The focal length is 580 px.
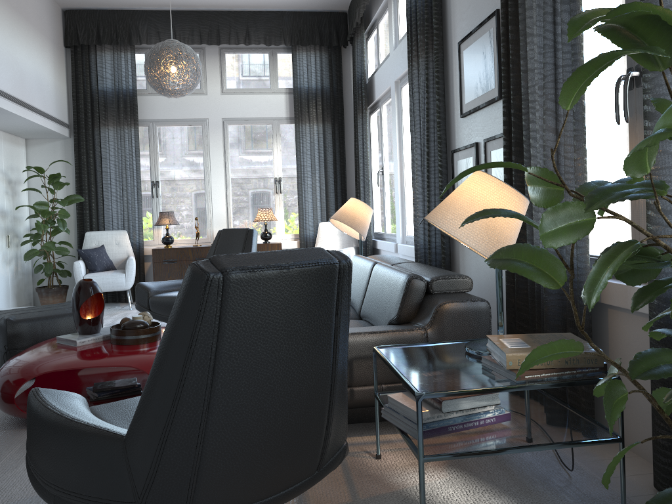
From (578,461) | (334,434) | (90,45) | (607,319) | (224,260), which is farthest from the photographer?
(90,45)

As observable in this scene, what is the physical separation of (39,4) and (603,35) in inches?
243

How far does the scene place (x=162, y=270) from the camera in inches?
247

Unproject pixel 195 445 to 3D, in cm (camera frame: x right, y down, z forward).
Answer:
(-29, 44, 119)

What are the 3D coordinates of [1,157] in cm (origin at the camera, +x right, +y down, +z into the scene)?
(-340, -72, 591)

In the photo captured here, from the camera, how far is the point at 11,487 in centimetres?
198

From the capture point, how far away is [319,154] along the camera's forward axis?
6.87 m

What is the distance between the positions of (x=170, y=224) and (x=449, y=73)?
3.69 m

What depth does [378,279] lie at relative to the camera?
9.70 ft

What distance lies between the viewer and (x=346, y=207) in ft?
14.5

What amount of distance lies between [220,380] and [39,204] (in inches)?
209

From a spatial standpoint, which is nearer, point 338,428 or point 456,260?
point 338,428

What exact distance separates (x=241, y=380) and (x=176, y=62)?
14.5ft

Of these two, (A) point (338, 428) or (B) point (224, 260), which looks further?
(A) point (338, 428)

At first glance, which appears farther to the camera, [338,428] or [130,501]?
[338,428]

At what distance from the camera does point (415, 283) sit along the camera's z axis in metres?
2.47

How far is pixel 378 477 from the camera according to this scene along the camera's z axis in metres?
1.96

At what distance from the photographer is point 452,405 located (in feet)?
5.33

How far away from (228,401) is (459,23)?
308 centimetres

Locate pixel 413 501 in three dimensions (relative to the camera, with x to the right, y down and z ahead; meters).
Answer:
(0.24, 0.84, 1.79)

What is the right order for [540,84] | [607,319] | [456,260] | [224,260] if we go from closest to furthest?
[224,260]
[607,319]
[540,84]
[456,260]

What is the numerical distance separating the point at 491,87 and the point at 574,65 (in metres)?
1.00

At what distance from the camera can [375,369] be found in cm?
209
